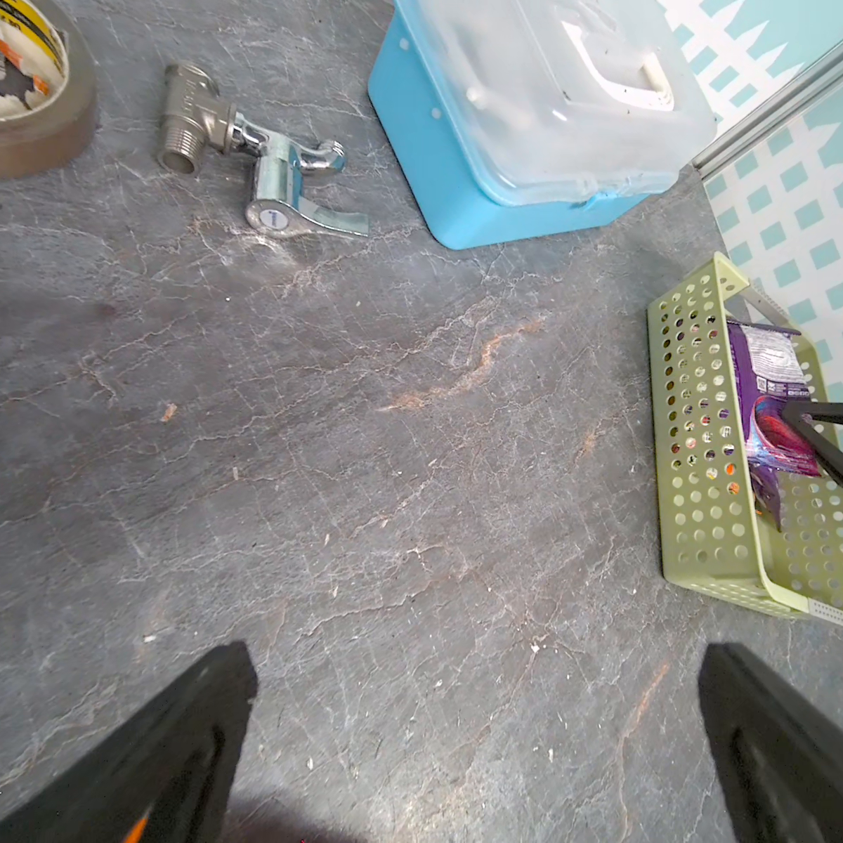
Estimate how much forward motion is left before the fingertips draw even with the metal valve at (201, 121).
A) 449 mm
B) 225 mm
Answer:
B
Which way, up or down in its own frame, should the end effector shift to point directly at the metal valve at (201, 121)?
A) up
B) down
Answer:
A
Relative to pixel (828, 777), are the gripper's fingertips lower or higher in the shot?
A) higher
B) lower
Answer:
A
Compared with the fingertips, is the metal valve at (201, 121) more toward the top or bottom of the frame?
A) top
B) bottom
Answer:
A
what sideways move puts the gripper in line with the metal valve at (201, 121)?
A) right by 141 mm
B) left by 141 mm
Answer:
B
